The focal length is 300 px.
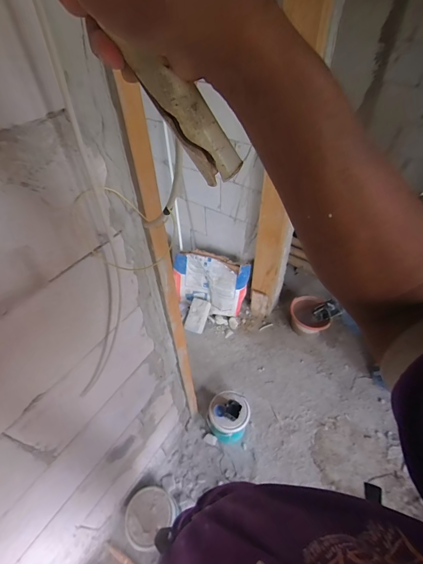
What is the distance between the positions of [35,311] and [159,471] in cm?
107.5

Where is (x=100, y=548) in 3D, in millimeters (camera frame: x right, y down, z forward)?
(-386, 924, 1025)

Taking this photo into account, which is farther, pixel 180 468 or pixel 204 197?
pixel 204 197

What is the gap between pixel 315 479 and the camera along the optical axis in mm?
1165

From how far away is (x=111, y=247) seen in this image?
1.723 feet

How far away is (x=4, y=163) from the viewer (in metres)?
0.336

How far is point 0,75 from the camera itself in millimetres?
302

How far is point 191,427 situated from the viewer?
1301 millimetres

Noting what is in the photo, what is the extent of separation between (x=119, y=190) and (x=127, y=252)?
0.418 ft

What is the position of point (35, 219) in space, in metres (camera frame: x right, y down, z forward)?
(-0.234, -0.083, 0.393)

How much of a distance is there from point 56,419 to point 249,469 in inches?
37.13

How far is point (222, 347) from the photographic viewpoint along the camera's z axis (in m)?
1.656

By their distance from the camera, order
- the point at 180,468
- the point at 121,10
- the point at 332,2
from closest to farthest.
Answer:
the point at 121,10 < the point at 332,2 < the point at 180,468

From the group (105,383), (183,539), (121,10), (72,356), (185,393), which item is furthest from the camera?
(185,393)

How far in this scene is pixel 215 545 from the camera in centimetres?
29.0

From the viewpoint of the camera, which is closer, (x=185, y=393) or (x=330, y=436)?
(x=185, y=393)

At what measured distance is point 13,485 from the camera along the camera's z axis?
1.821 feet

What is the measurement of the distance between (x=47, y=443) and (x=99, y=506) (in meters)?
0.466

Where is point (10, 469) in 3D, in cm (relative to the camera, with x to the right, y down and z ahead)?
(-36.2, 33.9, 53.3)

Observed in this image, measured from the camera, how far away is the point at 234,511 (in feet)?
1.081

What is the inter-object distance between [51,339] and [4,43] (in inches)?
15.75

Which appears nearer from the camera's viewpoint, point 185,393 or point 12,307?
point 12,307

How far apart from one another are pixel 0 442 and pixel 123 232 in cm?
41.0
